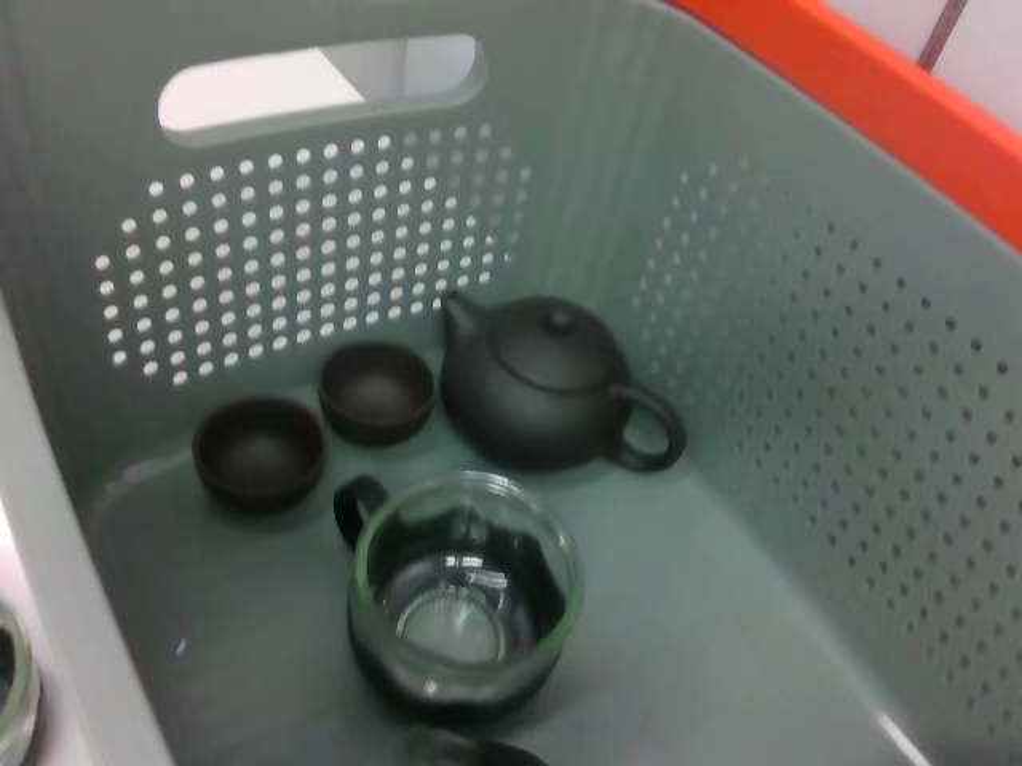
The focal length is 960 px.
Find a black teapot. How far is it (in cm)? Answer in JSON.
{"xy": [537, 390], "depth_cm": 39.2}
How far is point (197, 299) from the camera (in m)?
0.352
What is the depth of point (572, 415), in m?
0.394
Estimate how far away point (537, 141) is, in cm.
38.5
